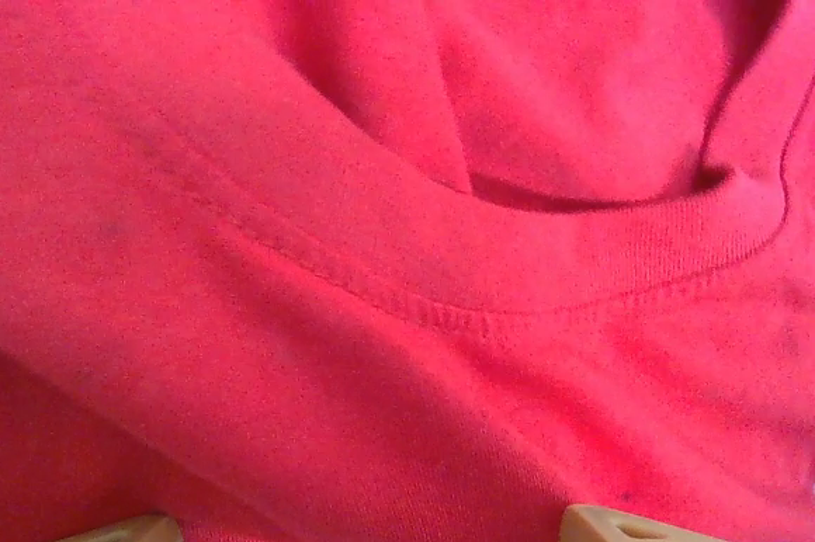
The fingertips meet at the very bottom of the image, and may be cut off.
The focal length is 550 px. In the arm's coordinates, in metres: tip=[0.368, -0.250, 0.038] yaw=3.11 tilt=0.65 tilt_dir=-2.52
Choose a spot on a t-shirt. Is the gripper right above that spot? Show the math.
T-shirt: at (366, 281)
Where the gripper would land: (364, 533)
Gap right in the picture ≈ 0.000 m
Gap up in the picture ≈ 0.043 m
Picture right, in the arm's axes = (cos(yaw), sin(yaw)) = (cos(3.11), sin(3.11)) = (-1.000, 0.032)
Picture up, in the arm's axes = (-sin(yaw), cos(yaw)) = (-0.032, -1.000)
Move = gap right × picture right + gap up × picture up = 0.000 × (-1.000, 0.032) + 0.043 × (-0.032, -1.000) = (-0.001, -0.043) m
Target = tip + move = (0.368, -0.250) + (-0.001, -0.043) = (0.367, -0.293) m
Distance to move = √((-0.001)² + (-0.043)²) = 0.043 m
Lined up (within 0.02 m)? 0.043 ≥ 0.02, so no
